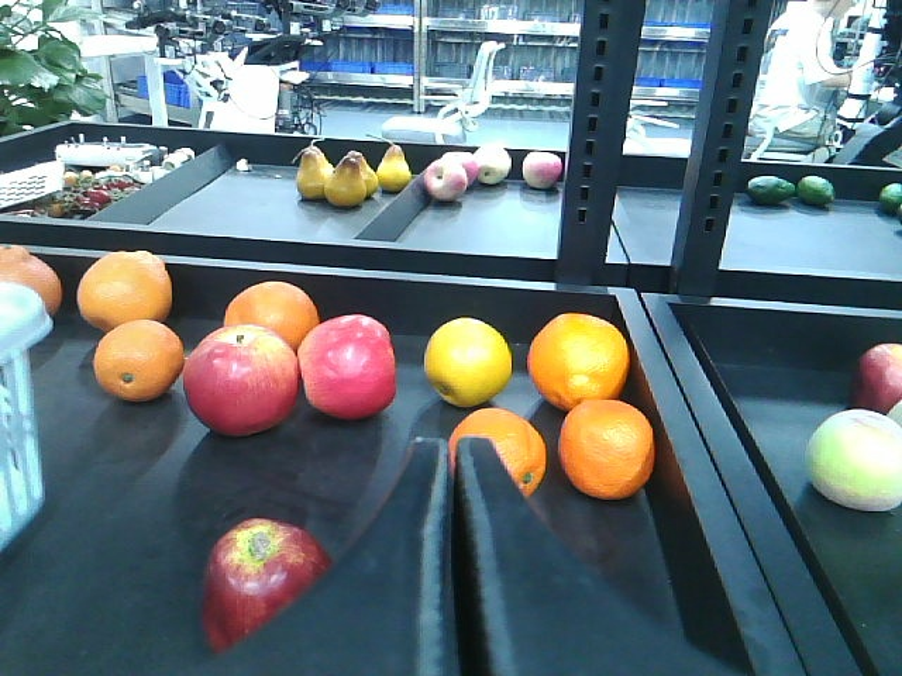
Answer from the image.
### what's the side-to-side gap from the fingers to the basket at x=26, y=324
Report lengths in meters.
0.26 meters left

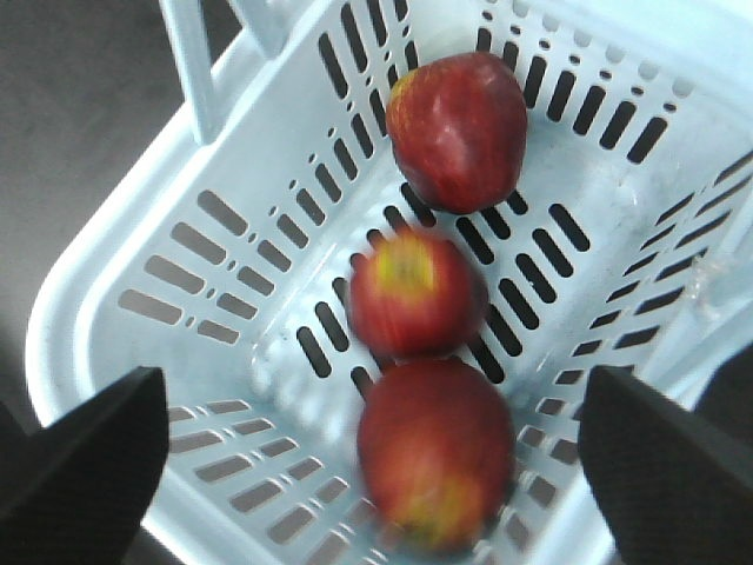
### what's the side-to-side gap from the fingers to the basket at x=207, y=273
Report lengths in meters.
0.08 meters left

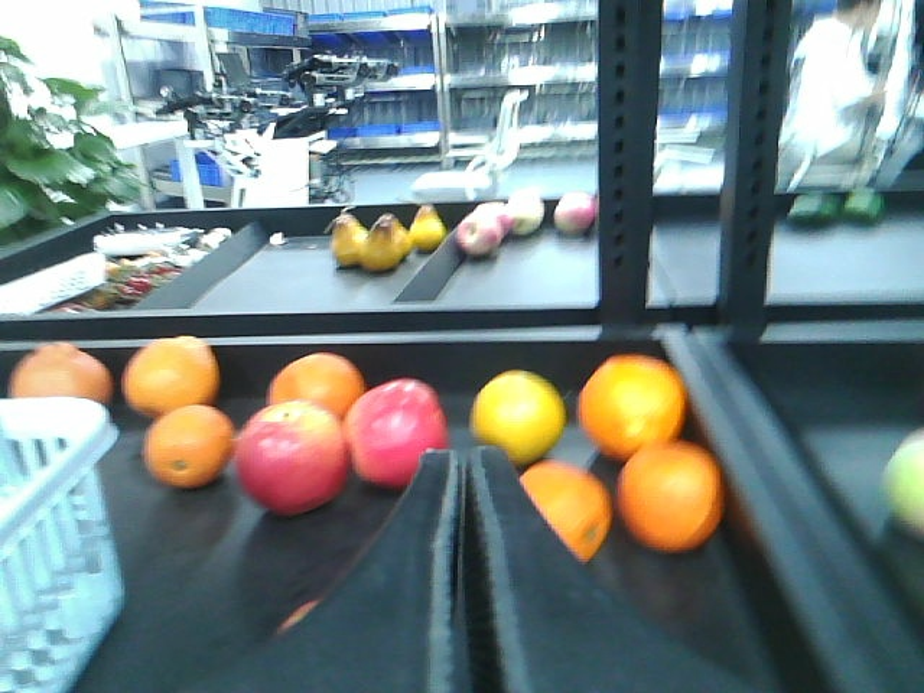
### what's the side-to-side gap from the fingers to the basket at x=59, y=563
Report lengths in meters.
0.24 meters left

